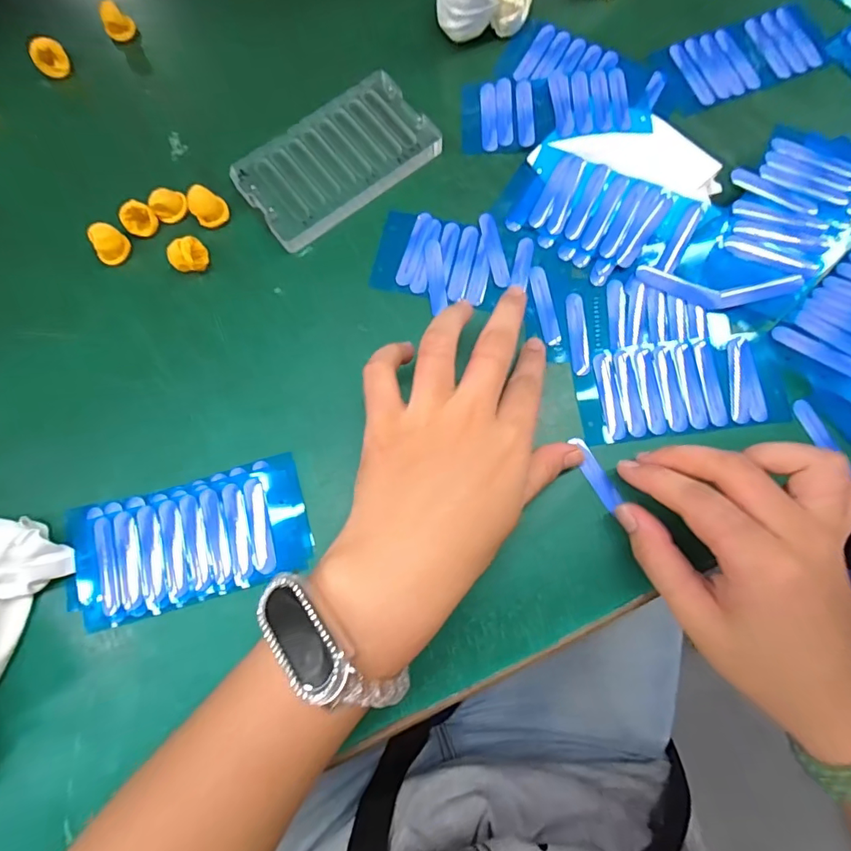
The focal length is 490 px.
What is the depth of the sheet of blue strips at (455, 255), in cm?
30.0
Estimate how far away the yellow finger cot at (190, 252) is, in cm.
29.6
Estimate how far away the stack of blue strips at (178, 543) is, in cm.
26.4
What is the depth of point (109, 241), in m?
0.293
